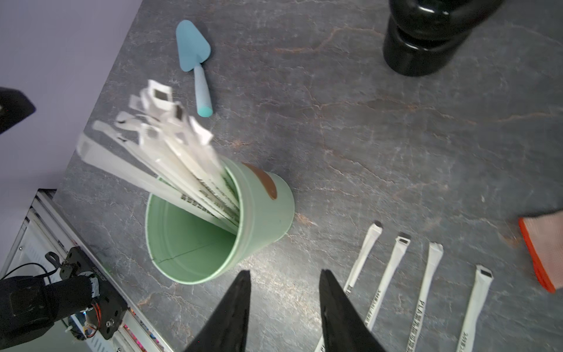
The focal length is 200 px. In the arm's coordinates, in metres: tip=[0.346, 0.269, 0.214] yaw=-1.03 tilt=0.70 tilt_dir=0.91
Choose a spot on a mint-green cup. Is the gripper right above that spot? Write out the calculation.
Mint-green cup: at (261, 210)
Spot straight below the gripper: (324, 234)
Offset right in the picture ≈ -0.045 m
Offset up in the picture ≈ 0.032 m
Picture right, in the arm's axes = (cos(yaw), sin(yaw)) = (cos(-1.03), sin(-1.03)) = (0.515, -0.857)
Picture up, in the arm's axes = (-sin(yaw), cos(yaw)) = (0.857, 0.515)
Move = offset right × picture right + offset up × picture up = -0.045 × (0.515, -0.857) + 0.032 × (0.857, 0.515) = (0.004, 0.055) m
Goal = tip + move = (0.346, 0.269) + (0.004, 0.055) = (0.350, 0.324) m
Distance to move = √(0.004² + 0.055²) = 0.055 m
Lined up (within 0.02 m)? 0.055 ≥ 0.02, so no
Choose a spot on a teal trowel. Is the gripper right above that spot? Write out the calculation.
Teal trowel: at (197, 66)
Spot straight below the gripper: (324, 234)
Offset right in the picture ≈ -0.232 m
Offset up in the picture ≈ 0.283 m
Picture right, in the arm's axes = (cos(yaw), sin(yaw)) = (cos(-1.03), sin(-1.03)) = (0.515, -0.857)
Picture up, in the arm's axes = (-sin(yaw), cos(yaw)) = (0.857, 0.515)
Move = offset right × picture right + offset up × picture up = -0.232 × (0.515, -0.857) + 0.283 × (0.857, 0.515) = (0.123, 0.345) m
Goal = tip + move = (0.346, 0.269) + (0.123, 0.345) = (0.469, 0.614) m
Distance to move = √(0.123² + 0.345²) = 0.366 m
Lined up (within 0.02 m)? 0.366 ≥ 0.02, so no
